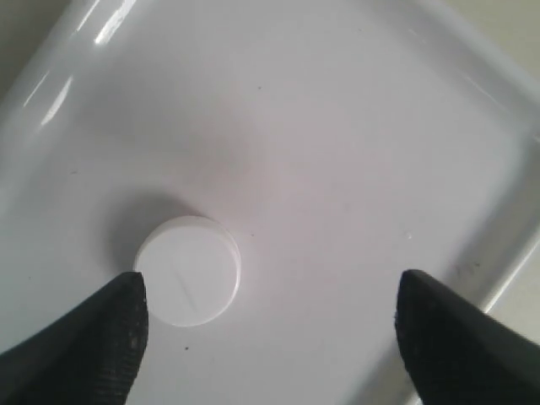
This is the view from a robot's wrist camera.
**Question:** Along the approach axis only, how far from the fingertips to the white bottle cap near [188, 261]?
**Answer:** Approximately 3.5 centimeters.

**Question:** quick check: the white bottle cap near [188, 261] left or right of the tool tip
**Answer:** The white bottle cap near [188, 261]? left.

